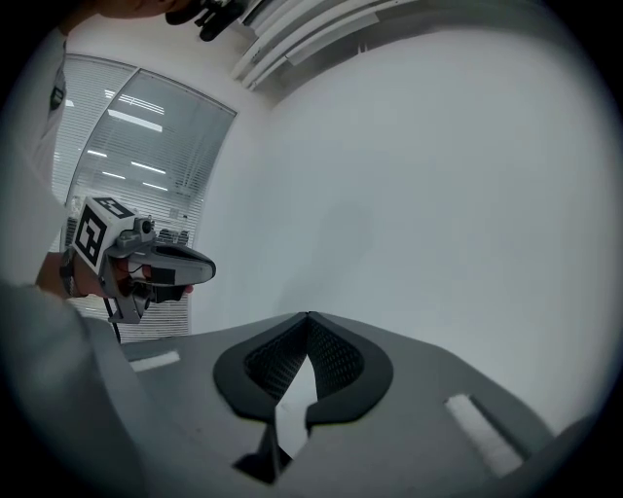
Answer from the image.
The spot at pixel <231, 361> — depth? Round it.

roughly 0.05 meters

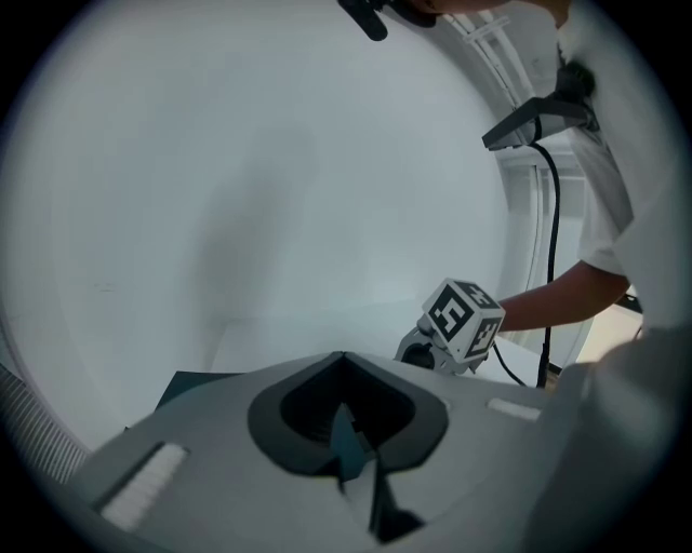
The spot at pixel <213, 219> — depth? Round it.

roughly 0.37 meters

